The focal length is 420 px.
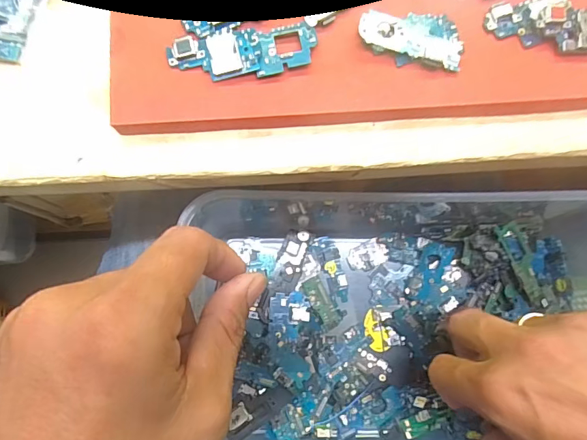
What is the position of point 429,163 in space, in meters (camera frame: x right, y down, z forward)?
(0.059, -0.025, 0.189)

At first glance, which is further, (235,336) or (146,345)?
(235,336)

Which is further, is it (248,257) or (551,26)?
(248,257)

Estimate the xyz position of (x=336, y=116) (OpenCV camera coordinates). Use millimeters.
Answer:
(18, -45, 184)

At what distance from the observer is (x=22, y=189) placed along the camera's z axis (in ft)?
0.57

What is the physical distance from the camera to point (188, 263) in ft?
0.45

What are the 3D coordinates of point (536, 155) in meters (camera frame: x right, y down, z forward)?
(0.106, -0.028, 0.191)

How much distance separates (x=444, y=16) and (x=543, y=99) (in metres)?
0.06

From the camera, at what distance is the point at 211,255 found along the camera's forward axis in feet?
0.50

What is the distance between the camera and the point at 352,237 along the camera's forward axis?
0.987 ft

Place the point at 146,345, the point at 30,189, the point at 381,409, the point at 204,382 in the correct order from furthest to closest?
the point at 381,409
the point at 30,189
the point at 204,382
the point at 146,345

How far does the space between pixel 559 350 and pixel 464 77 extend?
127 mm

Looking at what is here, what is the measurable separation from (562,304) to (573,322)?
91mm

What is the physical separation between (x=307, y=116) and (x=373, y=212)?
0.14 meters

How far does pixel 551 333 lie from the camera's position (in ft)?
0.65

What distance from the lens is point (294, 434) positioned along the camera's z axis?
271 millimetres

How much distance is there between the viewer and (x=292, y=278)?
283mm

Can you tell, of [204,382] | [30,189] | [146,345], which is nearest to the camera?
[146,345]

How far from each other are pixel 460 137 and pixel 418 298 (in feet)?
0.44

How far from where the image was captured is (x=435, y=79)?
187 mm

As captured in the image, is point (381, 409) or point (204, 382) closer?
point (204, 382)

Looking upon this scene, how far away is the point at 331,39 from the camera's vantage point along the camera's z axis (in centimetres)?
18.6

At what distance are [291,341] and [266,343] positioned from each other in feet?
0.05
